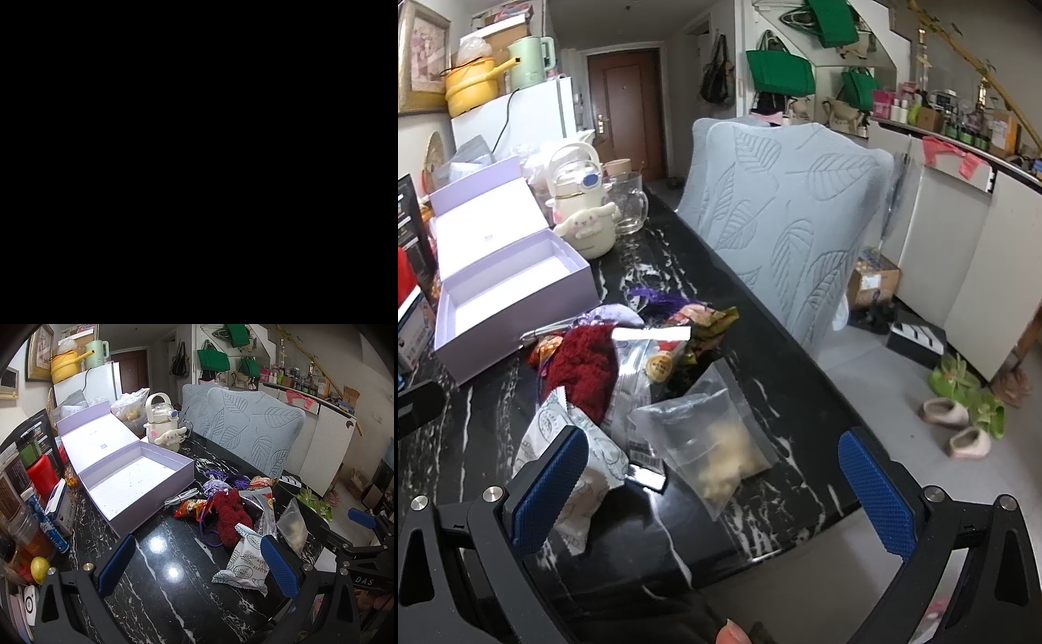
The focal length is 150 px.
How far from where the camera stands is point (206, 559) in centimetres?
22.7

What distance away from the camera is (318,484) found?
1.239 metres

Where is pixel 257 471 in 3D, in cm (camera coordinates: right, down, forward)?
(17.7, -5.5, 41.0)

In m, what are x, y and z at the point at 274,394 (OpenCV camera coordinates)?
(0.852, -1.052, 1.231)

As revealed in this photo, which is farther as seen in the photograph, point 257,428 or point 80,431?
point 257,428

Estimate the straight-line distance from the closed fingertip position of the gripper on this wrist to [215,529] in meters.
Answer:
0.147

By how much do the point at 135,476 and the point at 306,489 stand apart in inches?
66.44

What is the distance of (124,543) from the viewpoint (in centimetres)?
9.2

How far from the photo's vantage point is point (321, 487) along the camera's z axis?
4.001 ft

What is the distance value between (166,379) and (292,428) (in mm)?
3054

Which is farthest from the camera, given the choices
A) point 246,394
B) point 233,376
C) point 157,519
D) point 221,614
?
point 233,376

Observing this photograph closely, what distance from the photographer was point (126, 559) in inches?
3.52

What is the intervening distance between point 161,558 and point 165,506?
0.340 feet

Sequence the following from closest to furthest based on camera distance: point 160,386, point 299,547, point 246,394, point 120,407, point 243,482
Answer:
point 299,547
point 243,482
point 120,407
point 246,394
point 160,386

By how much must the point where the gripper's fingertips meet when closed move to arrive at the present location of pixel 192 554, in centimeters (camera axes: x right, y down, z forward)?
(-0.6, 7.0, 10.4)

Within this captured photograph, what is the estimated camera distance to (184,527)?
27.5cm

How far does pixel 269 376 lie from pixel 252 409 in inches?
52.48

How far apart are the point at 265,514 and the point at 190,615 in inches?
7.46

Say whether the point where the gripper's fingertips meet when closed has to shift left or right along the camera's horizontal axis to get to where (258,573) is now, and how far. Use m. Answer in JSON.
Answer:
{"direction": "right", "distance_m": 0.082}

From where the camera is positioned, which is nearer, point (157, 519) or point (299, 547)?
point (299, 547)

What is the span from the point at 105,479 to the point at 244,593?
0.432m

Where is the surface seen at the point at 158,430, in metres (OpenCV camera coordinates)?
(-0.101, -0.163, 0.380)

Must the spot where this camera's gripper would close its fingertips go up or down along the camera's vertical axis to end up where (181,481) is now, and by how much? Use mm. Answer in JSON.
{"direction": "up", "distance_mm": 55}

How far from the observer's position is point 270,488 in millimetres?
268

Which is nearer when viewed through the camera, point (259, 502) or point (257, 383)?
point (259, 502)

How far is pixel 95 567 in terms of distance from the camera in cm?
6.2

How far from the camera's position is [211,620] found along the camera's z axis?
152 mm
